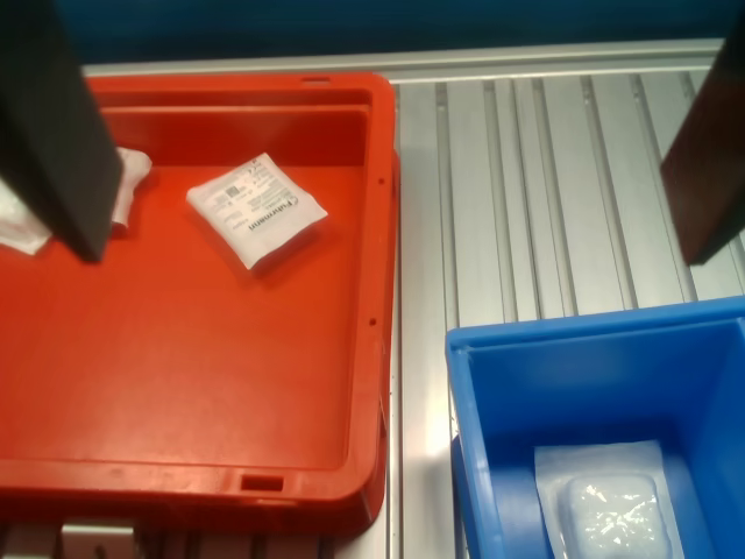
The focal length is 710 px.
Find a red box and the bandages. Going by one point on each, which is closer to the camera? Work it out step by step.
Red box: at (234, 482), depth ≈ 35.8 cm
Bandages: at (257, 209), depth ≈ 51.3 cm
Comparison: 35.8 < 51.3
Closer to the camera: red box
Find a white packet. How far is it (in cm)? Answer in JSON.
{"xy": [605, 512], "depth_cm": 37.9}
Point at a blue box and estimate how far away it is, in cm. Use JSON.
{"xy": [582, 351], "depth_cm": 35.1}
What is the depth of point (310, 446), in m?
0.45
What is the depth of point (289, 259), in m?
0.52
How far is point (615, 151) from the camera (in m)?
0.56
